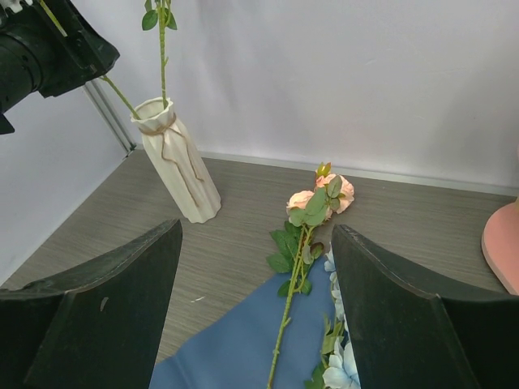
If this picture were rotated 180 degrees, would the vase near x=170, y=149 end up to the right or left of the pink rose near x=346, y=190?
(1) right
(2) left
(1) right
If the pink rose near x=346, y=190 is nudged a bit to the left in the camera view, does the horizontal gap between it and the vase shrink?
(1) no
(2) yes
(2) yes
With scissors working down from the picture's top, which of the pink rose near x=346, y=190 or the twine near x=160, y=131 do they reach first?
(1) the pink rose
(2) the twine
(2) the twine
